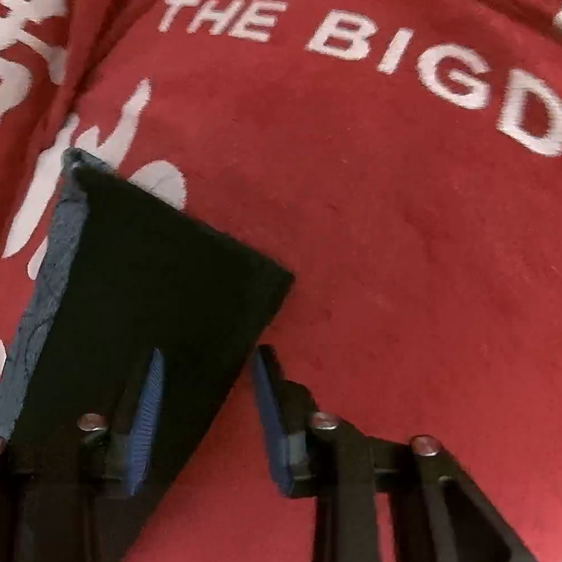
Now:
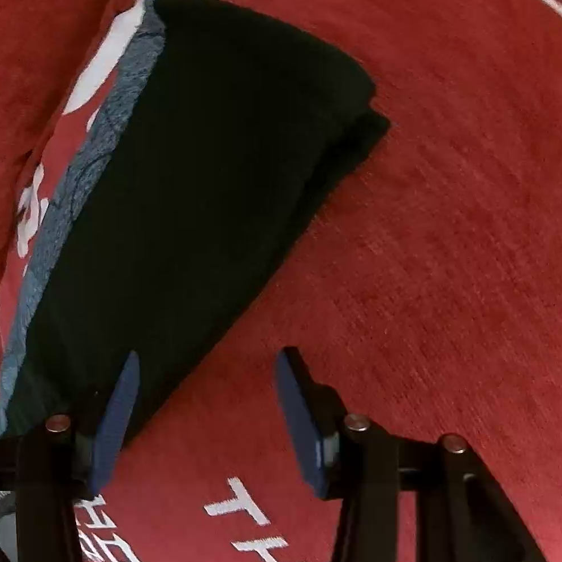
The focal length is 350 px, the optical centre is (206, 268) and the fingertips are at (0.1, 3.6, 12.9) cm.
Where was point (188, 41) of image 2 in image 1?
[106, 214]
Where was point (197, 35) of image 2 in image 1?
[113, 210]
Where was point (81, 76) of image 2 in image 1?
[15, 219]
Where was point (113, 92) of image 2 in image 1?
[47, 253]
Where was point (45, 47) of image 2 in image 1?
out of view
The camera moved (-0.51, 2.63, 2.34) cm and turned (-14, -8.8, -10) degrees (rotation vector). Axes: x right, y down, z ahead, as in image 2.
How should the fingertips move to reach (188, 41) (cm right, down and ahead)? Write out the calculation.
Match in image 1: (106, 214)
Lens distortion: too large to triangulate
Estimated depth ≈ 14.0 cm
Right of the camera ≈ -0.8 cm
Down from the camera ≈ -10.7 cm
From the fingertips = (right, down, depth) - fingertips = (-0.8, -10.7, 14.0) - (0.1, 3.6, 12.9) = (-0.9, -14.3, 1.1) cm
If I closed now, would that point be between the fingertips? no
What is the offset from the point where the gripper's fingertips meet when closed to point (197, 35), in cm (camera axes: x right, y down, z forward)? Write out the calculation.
Match in image 1: (113, 210)
Lens distortion: too large to triangulate
Estimated depth ≈ 13.2 cm
Right of the camera ≈ -0.4 cm
Down from the camera ≈ -10.4 cm
From the fingertips = (right, down, depth) - fingertips = (-0.4, -10.4, 13.2) - (0.1, 3.6, 12.9) = (-0.5, -14.0, 0.3) cm
If I closed now, would that point be between the fingertips? no
